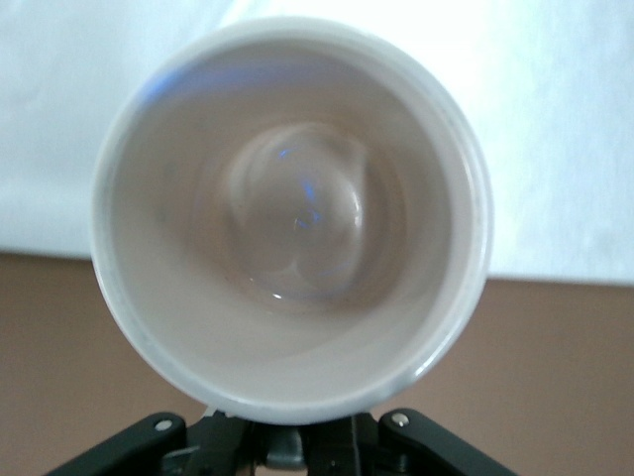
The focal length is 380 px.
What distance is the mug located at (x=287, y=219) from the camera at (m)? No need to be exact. Approximately 0.17 meters.
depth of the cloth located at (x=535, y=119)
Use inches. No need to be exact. Estimated at 9 inches.
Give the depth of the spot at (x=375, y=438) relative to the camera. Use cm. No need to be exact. 11 centimeters, roughly.
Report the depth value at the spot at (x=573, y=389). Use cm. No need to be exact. 23 centimeters or so.
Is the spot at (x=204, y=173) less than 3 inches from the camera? no
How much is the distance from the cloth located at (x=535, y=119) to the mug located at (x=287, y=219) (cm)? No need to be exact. That's roughly 17 centimeters.
